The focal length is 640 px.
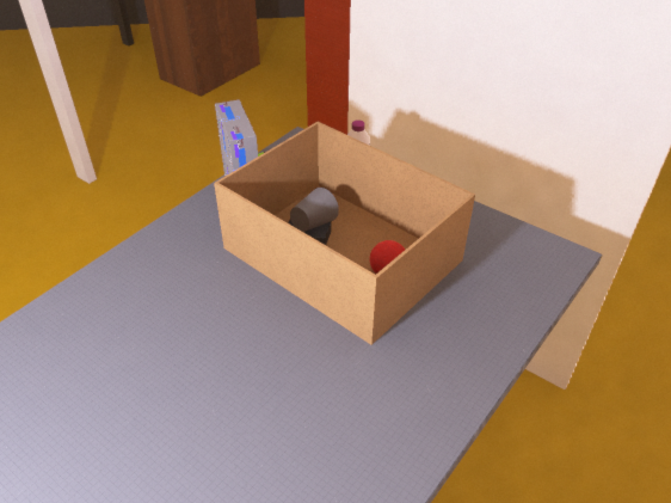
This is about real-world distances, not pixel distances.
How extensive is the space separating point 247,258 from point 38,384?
17.87 inches

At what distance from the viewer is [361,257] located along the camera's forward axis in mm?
1330

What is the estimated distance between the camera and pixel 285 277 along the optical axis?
4.075ft

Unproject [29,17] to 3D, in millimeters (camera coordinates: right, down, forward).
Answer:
(-1103, -842, 2302)

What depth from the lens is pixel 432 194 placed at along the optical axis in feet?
4.202

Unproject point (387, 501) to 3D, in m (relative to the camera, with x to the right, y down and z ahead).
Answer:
(0.077, 0.370, 0.939)

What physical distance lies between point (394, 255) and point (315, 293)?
6.70 inches

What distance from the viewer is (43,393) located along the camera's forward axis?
3.523 feet

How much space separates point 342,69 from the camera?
2.784m

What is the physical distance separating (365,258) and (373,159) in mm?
208

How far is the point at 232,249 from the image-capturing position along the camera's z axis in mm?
1330

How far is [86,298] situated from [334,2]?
5.982 ft

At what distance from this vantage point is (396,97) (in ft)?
5.819

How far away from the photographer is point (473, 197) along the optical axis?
121.4 centimetres

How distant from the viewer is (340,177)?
1444 millimetres

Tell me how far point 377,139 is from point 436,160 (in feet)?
0.650

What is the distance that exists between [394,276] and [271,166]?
1.331ft

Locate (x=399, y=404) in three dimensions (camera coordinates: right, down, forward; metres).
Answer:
(0.107, 0.256, 1.066)
